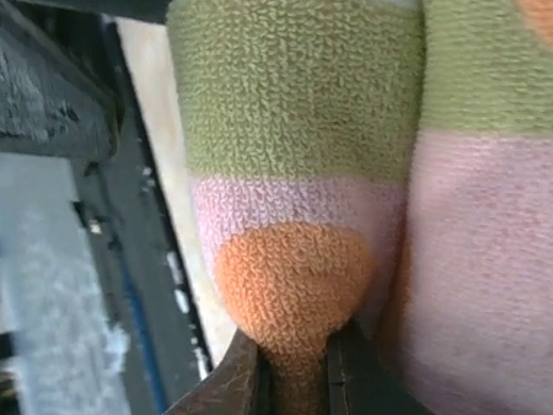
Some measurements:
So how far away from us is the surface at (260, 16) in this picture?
10.8cm
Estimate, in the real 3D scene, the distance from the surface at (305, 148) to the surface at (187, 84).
2.6cm
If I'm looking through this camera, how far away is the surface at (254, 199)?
11.3cm
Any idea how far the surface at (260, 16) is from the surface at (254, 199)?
3.1cm
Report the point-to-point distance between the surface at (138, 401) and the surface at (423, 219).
27.1cm
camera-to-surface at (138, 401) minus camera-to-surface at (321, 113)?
23.4cm
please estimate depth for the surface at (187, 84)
11.8cm
